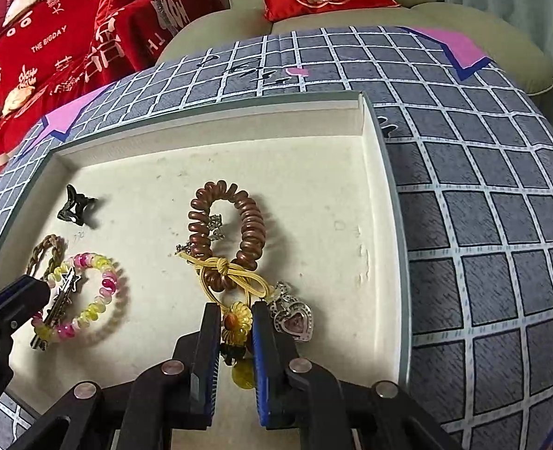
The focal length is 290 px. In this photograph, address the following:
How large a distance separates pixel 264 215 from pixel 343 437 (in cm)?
12.6

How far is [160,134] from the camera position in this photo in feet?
0.66

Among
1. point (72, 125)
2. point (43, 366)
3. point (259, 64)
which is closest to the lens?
point (43, 366)

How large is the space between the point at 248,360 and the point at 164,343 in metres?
0.05

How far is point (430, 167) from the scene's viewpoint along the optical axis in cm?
16.4

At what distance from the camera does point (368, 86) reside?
221 millimetres

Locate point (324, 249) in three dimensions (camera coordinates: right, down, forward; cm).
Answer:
(2.5, 1.2, 14.4)

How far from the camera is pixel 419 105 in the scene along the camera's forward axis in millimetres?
200

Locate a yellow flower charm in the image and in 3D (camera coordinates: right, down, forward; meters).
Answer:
(238, 318), at (-0.015, 0.039, 0.113)

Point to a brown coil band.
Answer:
[227, 230]

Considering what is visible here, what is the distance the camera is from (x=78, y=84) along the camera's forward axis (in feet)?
2.39

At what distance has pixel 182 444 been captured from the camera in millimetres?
99

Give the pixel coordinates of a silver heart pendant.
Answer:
(294, 318)

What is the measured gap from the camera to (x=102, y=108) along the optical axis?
0.32 meters

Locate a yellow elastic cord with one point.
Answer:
(236,281)

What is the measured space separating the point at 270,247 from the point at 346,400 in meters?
0.09

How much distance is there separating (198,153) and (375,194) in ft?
0.42

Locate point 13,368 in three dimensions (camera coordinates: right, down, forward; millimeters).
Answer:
(-193, 107, 125)

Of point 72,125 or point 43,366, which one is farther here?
point 72,125

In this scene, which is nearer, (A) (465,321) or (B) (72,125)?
(A) (465,321)

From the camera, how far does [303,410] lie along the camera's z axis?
6.2 cm
